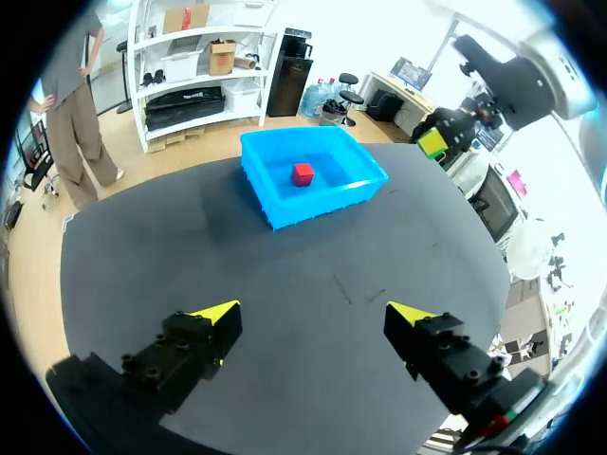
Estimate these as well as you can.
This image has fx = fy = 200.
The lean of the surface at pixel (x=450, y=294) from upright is 90 deg.
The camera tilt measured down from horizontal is 55 deg.
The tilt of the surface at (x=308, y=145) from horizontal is 85 deg.
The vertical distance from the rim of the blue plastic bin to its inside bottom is 68 mm.
